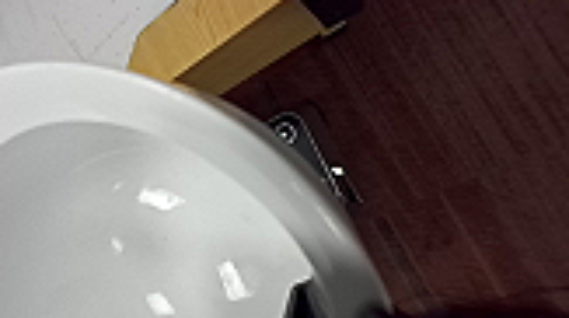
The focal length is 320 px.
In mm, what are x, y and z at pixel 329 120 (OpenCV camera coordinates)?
(151, -129, 1056)

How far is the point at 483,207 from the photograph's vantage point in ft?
3.107

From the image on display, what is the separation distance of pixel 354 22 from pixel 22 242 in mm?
976

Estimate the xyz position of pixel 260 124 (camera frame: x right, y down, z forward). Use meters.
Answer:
(-0.010, -0.014, 0.124)

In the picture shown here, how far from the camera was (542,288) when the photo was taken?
87.3cm

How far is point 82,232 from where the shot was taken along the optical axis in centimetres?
17.3

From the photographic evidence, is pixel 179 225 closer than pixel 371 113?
Yes

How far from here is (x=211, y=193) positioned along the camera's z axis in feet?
0.568

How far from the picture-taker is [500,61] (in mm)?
862

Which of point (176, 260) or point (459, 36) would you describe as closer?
point (176, 260)

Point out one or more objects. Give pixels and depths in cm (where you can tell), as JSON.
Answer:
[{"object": "gaming table", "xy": [225, 36]}, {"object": "glossy white bowl", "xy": [120, 221], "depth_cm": 17.8}]

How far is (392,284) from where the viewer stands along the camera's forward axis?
1.090m

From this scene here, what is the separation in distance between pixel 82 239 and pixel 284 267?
4.44 inches

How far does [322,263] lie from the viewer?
0.114 meters

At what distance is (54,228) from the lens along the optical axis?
16.7cm

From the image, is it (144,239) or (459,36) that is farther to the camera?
(459,36)

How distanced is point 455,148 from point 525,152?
0.569 feet

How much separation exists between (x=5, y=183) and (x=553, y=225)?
117.6 centimetres
